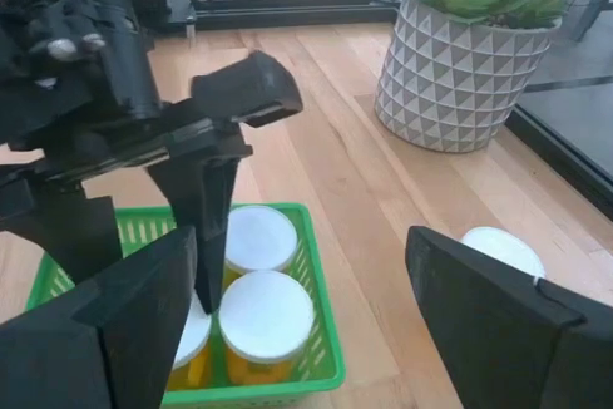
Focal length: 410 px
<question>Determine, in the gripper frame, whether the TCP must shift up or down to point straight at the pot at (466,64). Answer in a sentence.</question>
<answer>In the gripper frame, pointing straight at the pot at (466,64) requires the gripper to move up.</answer>
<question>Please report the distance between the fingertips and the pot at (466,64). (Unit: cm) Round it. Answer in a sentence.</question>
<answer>The gap from the gripper tips to the pot at (466,64) is around 30 cm.</answer>
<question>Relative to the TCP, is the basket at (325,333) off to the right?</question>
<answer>yes</answer>
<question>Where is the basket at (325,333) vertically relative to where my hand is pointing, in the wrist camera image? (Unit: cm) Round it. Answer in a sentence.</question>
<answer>The vertical component of the basket at (325,333)'s offset from the gripper axis, in the wrist image, is 8 cm down.</answer>
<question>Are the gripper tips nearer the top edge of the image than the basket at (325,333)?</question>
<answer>Yes.</answer>
